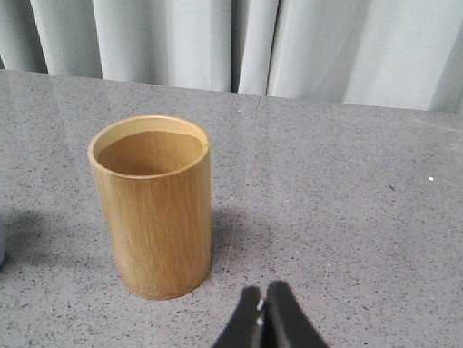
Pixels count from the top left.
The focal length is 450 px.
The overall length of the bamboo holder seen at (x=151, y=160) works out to 15 cm.
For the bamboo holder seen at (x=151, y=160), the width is 8 cm.
